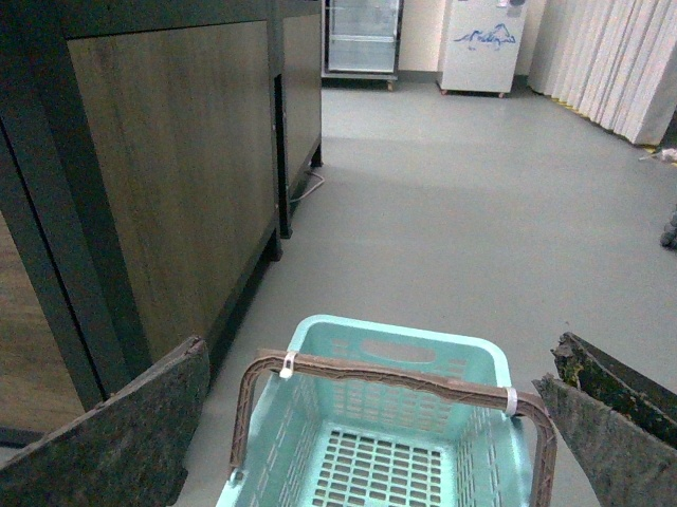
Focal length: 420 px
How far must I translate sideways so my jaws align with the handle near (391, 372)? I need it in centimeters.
right 3.7 centimeters

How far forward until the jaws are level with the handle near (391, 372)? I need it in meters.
~0.192 meters

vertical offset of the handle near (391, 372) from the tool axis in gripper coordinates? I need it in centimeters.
down 20.6 centimeters

